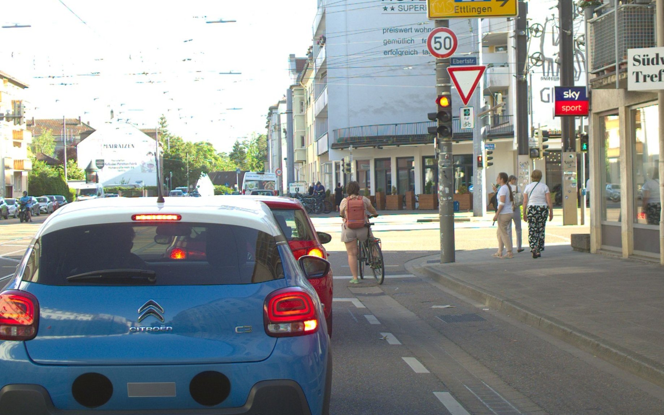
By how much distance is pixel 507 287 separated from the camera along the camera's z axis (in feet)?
55.9

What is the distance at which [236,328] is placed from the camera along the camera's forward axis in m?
5.65

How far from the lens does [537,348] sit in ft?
38.3

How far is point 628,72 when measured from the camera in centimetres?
1917

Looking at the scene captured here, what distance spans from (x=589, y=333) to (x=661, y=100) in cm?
883

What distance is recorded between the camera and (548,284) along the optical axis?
56.0 ft

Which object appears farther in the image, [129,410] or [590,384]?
[590,384]

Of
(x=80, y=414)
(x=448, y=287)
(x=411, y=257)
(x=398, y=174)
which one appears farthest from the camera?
(x=398, y=174)

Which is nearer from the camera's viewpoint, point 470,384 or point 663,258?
point 470,384

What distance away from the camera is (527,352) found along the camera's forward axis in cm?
1145

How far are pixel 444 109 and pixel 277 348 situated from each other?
69.3 meters

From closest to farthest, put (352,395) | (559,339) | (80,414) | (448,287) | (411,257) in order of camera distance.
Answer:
(80,414), (352,395), (559,339), (448,287), (411,257)

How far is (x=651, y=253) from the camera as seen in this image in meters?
20.6

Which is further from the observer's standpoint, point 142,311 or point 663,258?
point 663,258

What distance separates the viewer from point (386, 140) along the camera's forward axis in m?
69.0

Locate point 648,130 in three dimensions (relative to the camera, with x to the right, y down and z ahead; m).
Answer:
(5.37, -1.29, 21.02)

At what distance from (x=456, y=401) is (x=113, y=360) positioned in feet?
13.3

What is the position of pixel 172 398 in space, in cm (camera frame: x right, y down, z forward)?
(-71, 84, 552)

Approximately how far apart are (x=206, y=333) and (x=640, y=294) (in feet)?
34.1

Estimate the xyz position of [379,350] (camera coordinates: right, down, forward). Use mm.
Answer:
(453, 1363, 11908)

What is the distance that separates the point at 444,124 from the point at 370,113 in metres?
4.48

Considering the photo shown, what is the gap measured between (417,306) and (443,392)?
23.0 ft

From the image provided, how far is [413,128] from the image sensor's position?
74099mm
